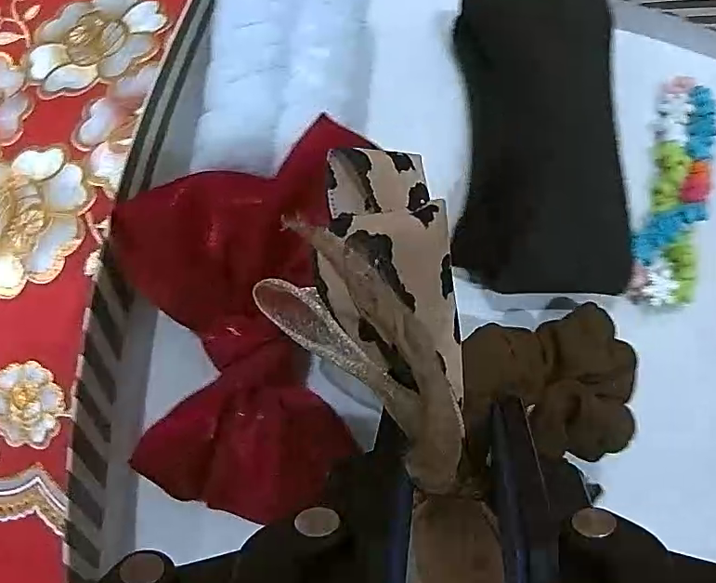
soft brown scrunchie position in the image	x=574, y=379
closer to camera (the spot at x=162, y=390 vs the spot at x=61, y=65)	spot at x=162, y=390
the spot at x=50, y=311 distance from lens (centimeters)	17.3
